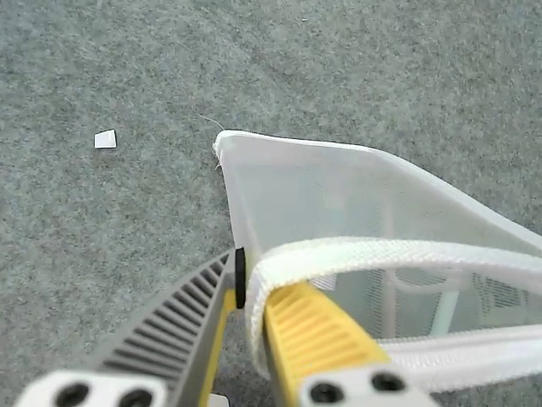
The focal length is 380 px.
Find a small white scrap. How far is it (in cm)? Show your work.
Position in the image: (105, 139)
Edge pixels: (94, 140), (115, 138)
Size in the image = √((115 - 94)² + (140 - 138)²) = 21 px
True size ≈ 1.5 cm
Depth = focal length · true size / size in the image = 380 · 1.5 / 21 = 27.1 cm
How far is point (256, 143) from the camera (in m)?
0.29
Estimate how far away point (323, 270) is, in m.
0.12
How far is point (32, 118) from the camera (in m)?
0.27
